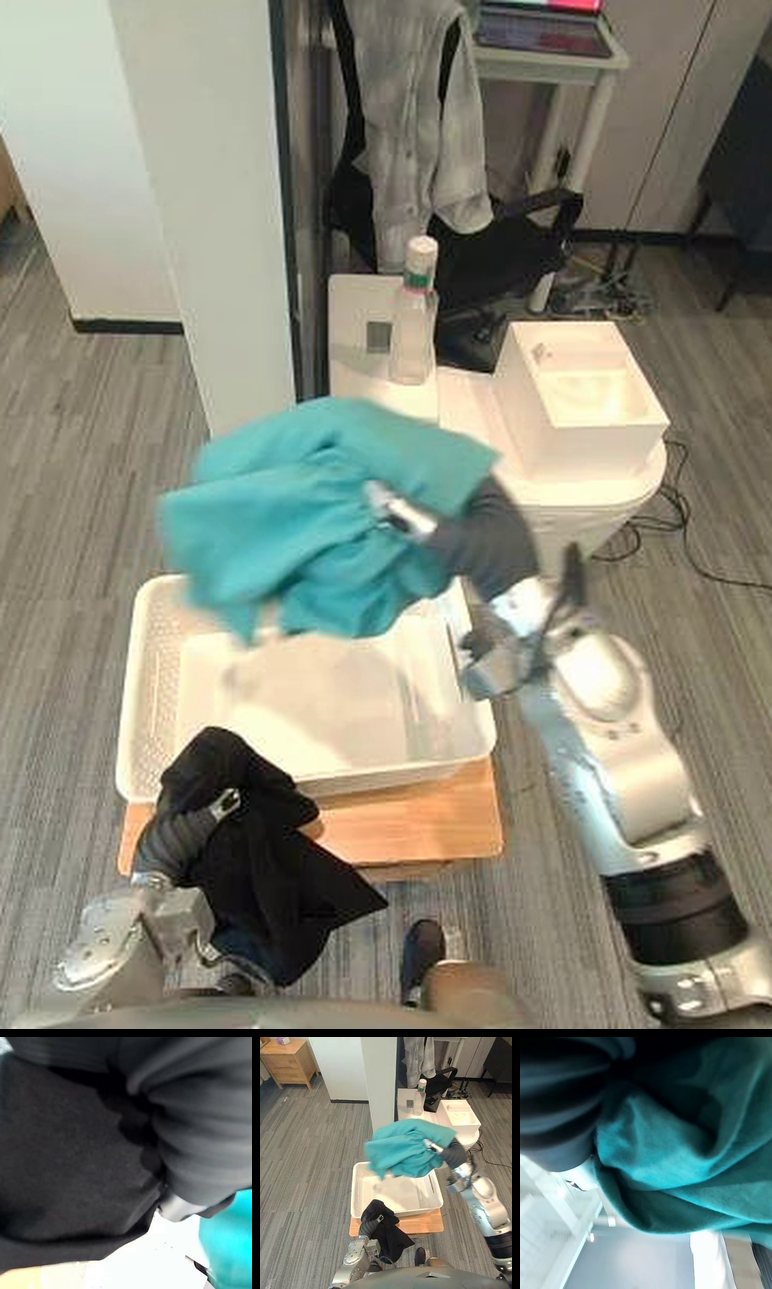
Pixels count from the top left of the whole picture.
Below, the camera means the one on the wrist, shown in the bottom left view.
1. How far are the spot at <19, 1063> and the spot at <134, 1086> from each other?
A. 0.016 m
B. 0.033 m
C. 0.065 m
C
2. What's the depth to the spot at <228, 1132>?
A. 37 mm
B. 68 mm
B
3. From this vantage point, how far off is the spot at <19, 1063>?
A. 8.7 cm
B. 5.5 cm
A
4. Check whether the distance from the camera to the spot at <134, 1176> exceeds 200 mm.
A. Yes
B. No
B
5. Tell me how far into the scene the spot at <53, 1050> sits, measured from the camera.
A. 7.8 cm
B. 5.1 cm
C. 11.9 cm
A
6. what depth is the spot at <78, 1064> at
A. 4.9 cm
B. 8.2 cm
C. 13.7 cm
B
